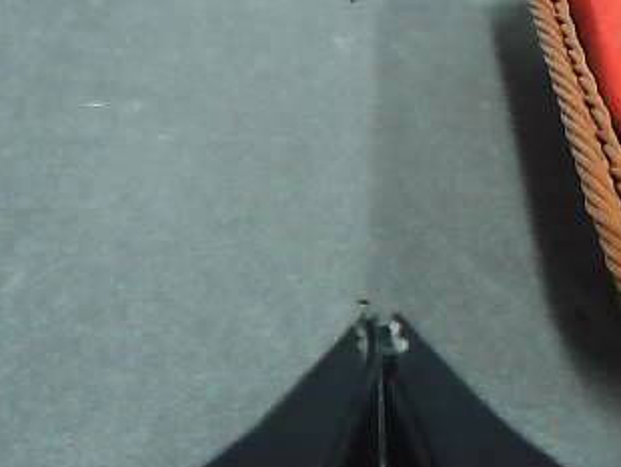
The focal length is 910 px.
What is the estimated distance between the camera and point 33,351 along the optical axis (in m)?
0.279

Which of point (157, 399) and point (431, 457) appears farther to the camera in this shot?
point (157, 399)

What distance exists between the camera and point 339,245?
32.0cm

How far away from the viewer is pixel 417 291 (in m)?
0.303

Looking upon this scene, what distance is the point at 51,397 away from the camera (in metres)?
0.266

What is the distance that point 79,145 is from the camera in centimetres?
36.3

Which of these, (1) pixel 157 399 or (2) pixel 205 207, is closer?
(1) pixel 157 399

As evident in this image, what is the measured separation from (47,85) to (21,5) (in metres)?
0.084

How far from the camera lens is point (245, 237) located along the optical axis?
12.69 inches

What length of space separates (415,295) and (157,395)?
89 millimetres

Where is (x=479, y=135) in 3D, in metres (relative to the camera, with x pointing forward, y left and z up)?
(0.379, -0.072, 0.041)

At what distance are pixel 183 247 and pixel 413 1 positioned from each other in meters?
0.235

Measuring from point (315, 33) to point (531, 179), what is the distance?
15.0 centimetres

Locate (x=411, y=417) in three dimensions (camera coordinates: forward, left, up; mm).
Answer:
(99, -11, -20)

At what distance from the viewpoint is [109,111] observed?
0.384 m

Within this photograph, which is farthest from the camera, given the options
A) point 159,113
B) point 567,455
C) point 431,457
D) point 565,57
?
point 159,113

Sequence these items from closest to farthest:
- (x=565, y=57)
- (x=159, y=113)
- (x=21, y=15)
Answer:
1. (x=565, y=57)
2. (x=159, y=113)
3. (x=21, y=15)

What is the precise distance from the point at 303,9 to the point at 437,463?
0.406 metres

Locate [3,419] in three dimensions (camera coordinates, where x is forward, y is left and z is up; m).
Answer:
(0.260, 0.083, -0.050)

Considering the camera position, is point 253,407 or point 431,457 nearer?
point 431,457

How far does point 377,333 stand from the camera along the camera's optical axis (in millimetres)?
125

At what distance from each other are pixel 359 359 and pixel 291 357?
16.6cm

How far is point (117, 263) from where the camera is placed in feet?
1.017
